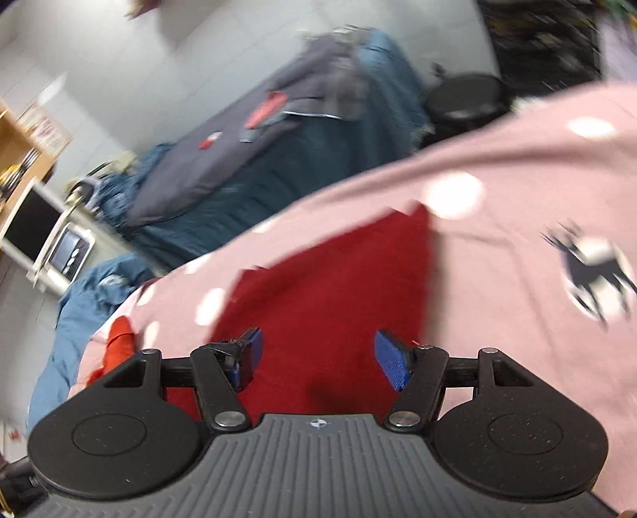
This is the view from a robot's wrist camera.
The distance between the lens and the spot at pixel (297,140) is 0.74 m.
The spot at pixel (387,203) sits 0.37 m from the camera.
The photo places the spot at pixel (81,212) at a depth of 0.93 m.
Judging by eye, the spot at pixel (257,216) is 1.08 m from the camera.
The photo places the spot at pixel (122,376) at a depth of 0.07 m.
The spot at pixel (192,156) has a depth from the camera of 1.18 m.
